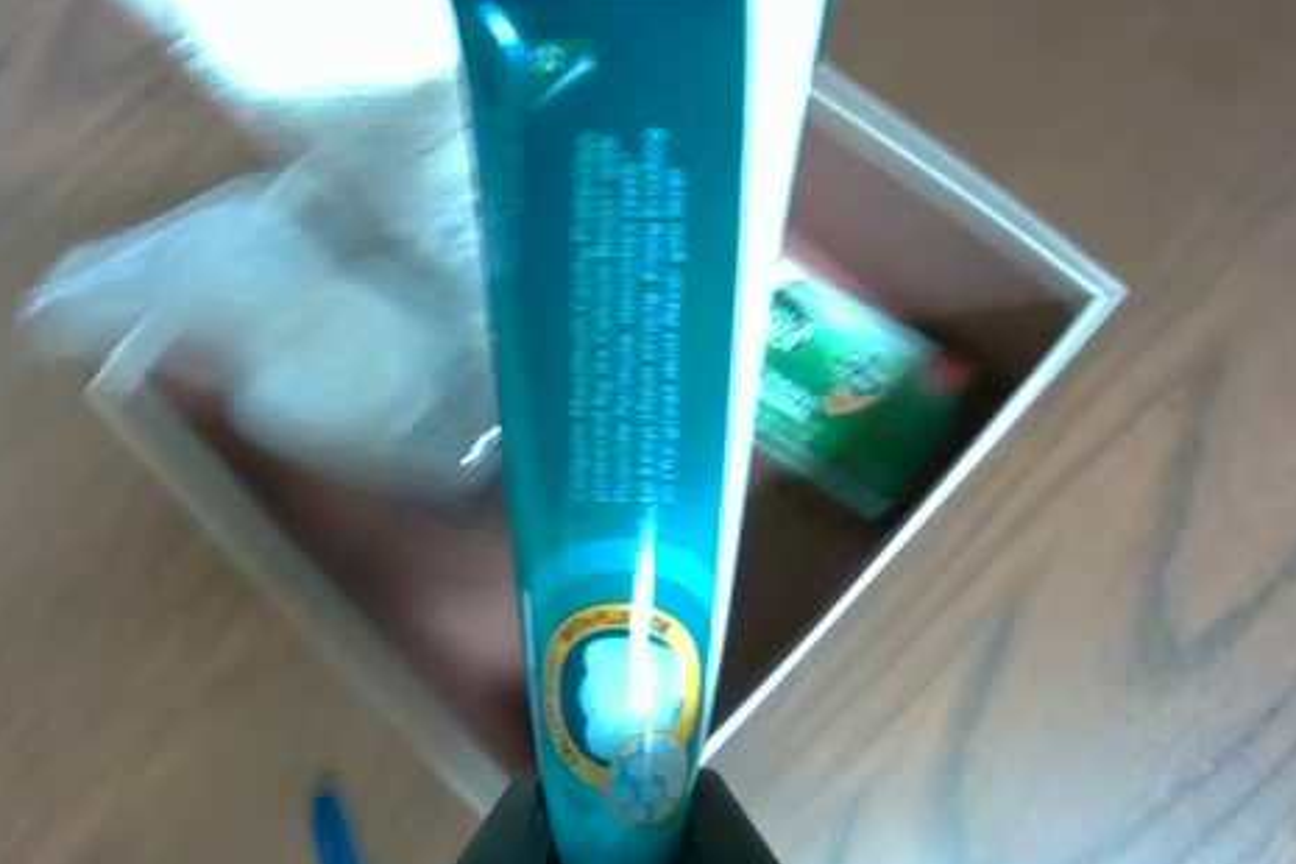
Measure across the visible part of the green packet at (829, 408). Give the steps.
Actual size ≈ 5.6 cm
Edge pixels: (794, 470), (883, 316)
Apparent size = √((883 − 794)² + (470 − 316)²) = 178 px
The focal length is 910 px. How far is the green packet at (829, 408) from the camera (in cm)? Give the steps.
Distance = focal length × actual size / apparent size = 910 × 5.6 / 178 = 28.6 cm
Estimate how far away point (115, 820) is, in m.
0.316
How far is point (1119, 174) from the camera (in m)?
0.315
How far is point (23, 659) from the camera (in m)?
0.333
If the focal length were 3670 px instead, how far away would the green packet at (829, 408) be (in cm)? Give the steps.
Distance = focal length × actual size / apparent size = 3670 × 5.6 / 178 = 115.5 cm
